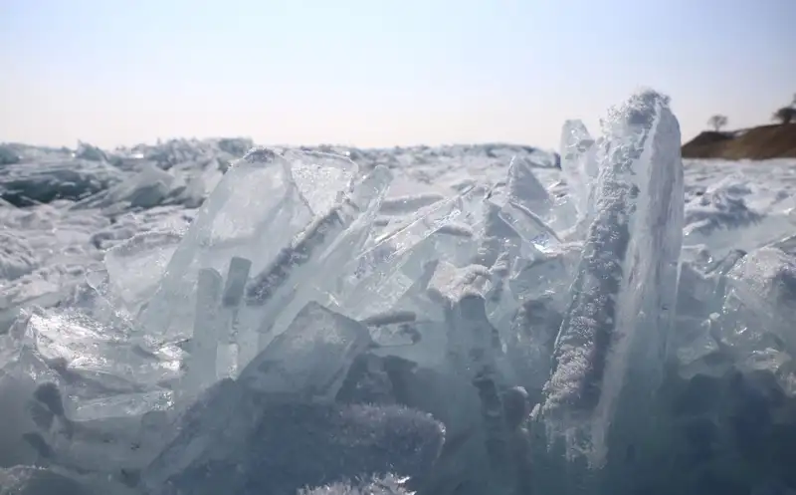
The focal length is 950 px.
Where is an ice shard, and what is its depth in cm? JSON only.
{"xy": [621, 288], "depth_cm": 174.3}
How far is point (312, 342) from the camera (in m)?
1.717
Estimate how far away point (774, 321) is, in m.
1.870
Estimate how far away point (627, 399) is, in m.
1.732
